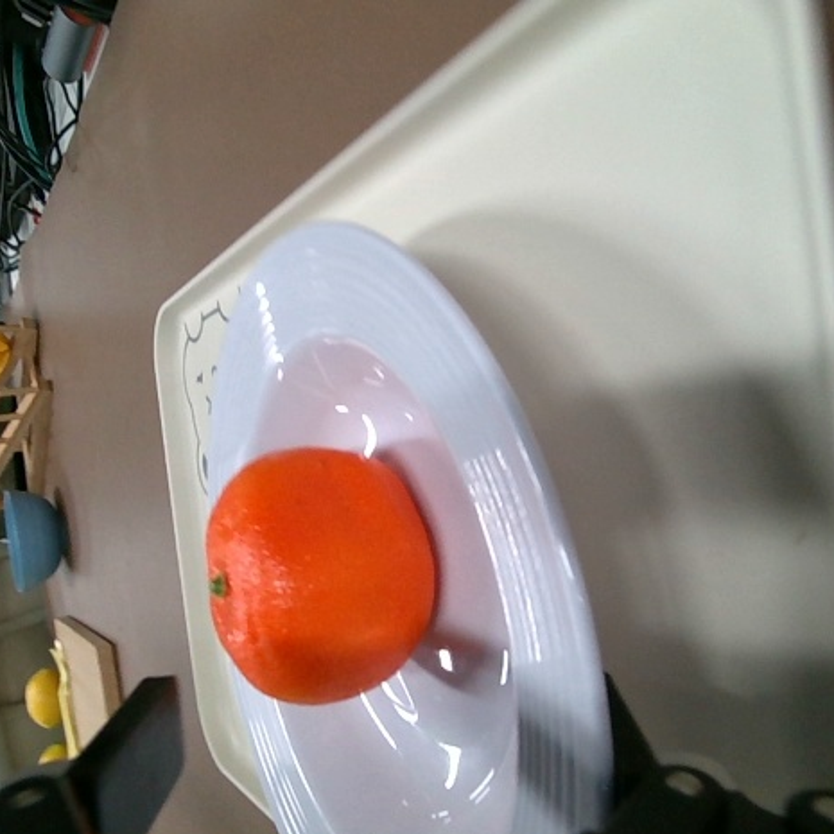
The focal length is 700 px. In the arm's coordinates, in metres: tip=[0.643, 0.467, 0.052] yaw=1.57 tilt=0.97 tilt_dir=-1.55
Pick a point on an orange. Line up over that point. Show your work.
Orange: at (321, 564)
Spot straight below the gripper: (483, 650)
Error right in the picture ≈ -0.017 m
Error up in the picture ≈ 0.026 m
Picture right, in the arm's axes = (cos(yaw), sin(yaw)) = (cos(1.57), sin(1.57)) = (0.001, 1.000)
Picture up, in the arm's axes = (-sin(yaw), cos(yaw)) = (-1.000, 0.001)
Move = error right * picture right + error up * picture up = -0.017 * (0.001, 1.000) + 0.026 * (-1.000, 0.001) = (-0.026, -0.017) m
New position = tip + move = (0.643, 0.467) + (-0.026, -0.017) = (0.617, 0.450) m
Length of the move = sqrt((-0.026)^2 + (-0.017)^2) = 0.031 m
Lined up before moving (within 0.02 m)? 0.031 >= 0.02, so no
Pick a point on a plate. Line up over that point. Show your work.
Plate: at (477, 754)
Spot straight below the gripper: (483, 650)
Error right in the picture ≈ -0.002 m
Error up in the picture ≈ -0.031 m
Picture right, in the arm's axes = (cos(yaw), sin(yaw)) = (cos(1.57), sin(1.57)) = (0.001, 1.000)
Picture up, in the arm's axes = (-sin(yaw), cos(yaw)) = (-1.000, 0.001)
Move = error right * picture right + error up * picture up = -0.002 * (0.001, 1.000) + (-0.031) * (-1.000, 0.001) = (0.031, -0.002) m
New position = tip + move = (0.643, 0.467) + (0.031, -0.002) = (0.674, 0.465) m
Length of the move = sqrt(0.031^2 + (-0.002)^2) = 0.031 m
Lined up before moving (within 0.02 m)? 0.031 >= 0.02, so no
